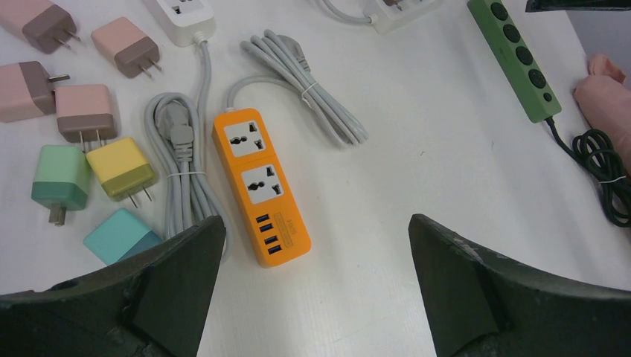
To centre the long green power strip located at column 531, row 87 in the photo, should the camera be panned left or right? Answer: Right.
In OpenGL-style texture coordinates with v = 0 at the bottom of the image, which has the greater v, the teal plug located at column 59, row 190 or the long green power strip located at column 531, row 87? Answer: The long green power strip.
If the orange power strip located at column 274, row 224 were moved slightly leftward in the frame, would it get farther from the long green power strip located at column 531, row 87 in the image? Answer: Yes.
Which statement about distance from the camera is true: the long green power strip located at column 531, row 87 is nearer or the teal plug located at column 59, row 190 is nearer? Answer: The teal plug is nearer.
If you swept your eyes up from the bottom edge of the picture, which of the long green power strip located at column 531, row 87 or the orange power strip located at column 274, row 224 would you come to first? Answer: The orange power strip.
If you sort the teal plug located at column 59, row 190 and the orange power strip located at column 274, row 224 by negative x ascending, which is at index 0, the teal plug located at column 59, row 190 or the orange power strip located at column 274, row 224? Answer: The orange power strip.
